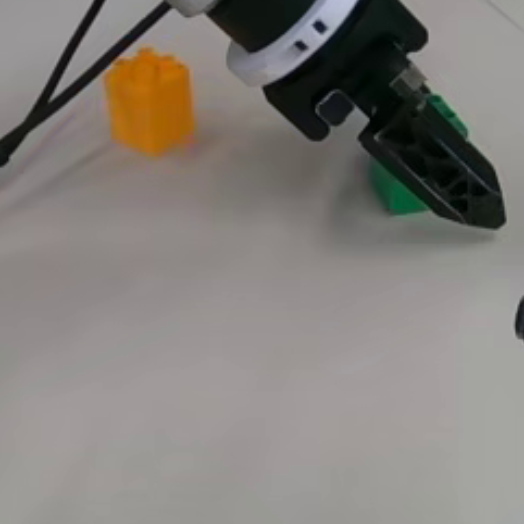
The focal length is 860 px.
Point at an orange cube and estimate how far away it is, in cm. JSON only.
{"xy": [148, 96], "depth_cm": 40.2}
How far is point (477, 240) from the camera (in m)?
0.35
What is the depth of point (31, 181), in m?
0.42
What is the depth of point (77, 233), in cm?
38.0
